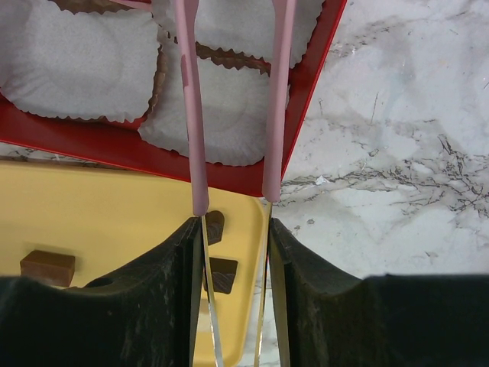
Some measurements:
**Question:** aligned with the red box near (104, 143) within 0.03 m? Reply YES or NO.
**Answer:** NO

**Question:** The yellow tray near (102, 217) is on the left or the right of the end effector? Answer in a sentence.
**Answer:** The yellow tray near (102, 217) lies to the gripper's left.

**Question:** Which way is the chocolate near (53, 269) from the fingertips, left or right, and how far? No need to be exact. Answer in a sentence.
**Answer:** The left/right gap between the gripper fingers and the chocolate near (53, 269) measures 0.14 m to the left.

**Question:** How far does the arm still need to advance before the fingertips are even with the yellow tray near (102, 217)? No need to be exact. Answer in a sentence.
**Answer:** Looking down the gripper's axis, the fingertips are behind the yellow tray near (102, 217) by 0.05 m.

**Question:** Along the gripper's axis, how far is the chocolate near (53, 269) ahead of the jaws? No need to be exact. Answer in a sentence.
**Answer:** Along where the gripper points, the separation between its tips and the chocolate near (53, 269) is 0.02 m.

